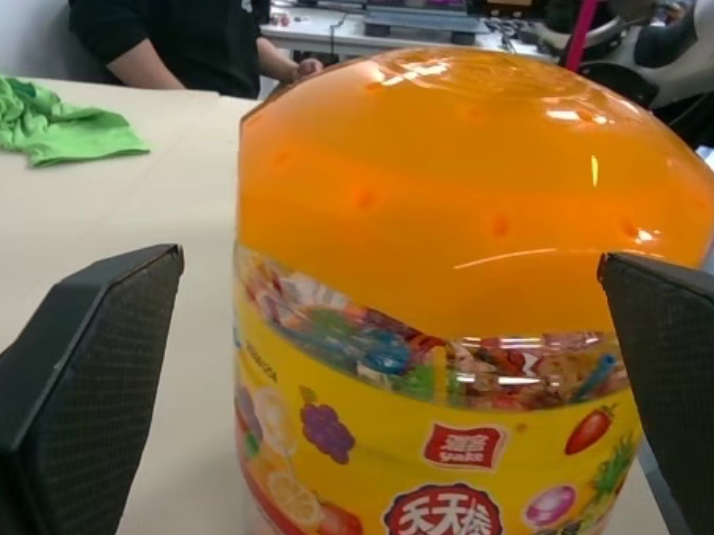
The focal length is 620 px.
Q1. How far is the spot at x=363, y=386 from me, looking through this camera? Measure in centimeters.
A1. The distance from the camera to the spot at x=363, y=386 is 13 centimetres.

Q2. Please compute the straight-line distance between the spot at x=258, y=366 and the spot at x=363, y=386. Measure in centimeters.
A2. distance from the spot at x=258, y=366 to the spot at x=363, y=386 is roughly 3 centimetres

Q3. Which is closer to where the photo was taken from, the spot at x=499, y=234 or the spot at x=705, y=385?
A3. Of the spot at x=499, y=234 and the spot at x=705, y=385, nearest the camera position is the spot at x=705, y=385.

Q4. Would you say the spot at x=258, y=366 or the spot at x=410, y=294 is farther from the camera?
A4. Of the spot at x=258, y=366 and the spot at x=410, y=294, the more remote from the camera is the spot at x=258, y=366.

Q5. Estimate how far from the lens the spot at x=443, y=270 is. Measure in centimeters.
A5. The camera depth at the spot at x=443, y=270 is 12 centimetres.

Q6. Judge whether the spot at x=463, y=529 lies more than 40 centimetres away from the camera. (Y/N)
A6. N

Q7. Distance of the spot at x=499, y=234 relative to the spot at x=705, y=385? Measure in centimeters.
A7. In the real scene, the spot at x=705, y=385 and the spot at x=499, y=234 are separated by 5 centimetres, point to point.

